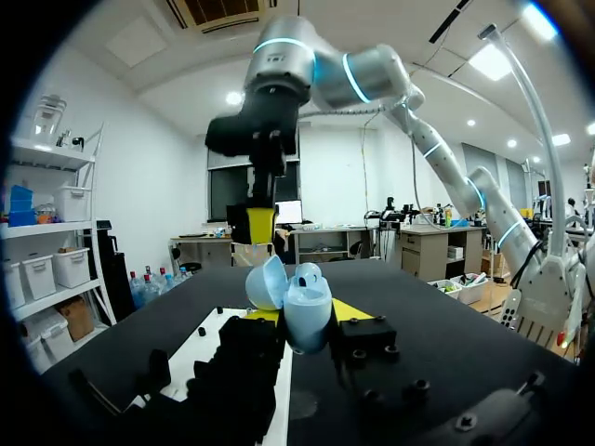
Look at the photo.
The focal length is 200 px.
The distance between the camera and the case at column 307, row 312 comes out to 0.088 meters.
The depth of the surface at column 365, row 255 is 2.576 meters.
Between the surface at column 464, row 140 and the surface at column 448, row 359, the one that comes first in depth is the surface at column 448, row 359.
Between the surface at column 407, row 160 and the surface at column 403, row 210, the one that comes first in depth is the surface at column 403, row 210.
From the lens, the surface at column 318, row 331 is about 0.089 meters away.
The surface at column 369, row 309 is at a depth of 0.327 meters.
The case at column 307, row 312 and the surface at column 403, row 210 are 2.058 meters apart.
